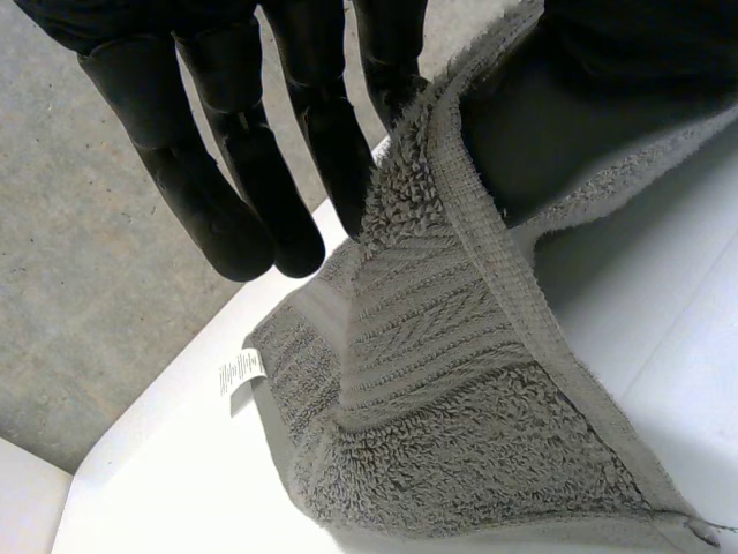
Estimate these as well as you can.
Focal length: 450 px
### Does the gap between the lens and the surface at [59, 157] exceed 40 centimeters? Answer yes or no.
Yes

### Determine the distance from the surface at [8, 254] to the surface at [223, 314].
~25.0 centimeters

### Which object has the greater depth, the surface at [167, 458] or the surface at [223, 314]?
The surface at [223, 314]

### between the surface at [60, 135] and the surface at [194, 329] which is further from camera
The surface at [194, 329]

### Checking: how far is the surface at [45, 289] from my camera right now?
~54.0 centimeters

